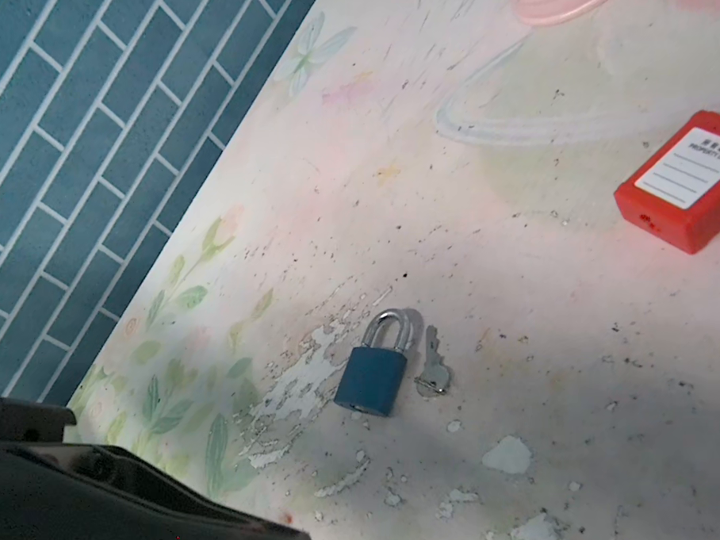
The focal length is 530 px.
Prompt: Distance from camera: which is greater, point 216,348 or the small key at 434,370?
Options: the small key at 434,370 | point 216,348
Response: point 216,348

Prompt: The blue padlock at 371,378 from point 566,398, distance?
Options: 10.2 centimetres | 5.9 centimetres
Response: 10.2 centimetres

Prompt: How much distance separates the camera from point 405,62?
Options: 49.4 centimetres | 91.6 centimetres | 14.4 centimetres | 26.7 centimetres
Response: 49.4 centimetres

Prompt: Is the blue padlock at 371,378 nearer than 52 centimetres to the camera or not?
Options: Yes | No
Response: Yes

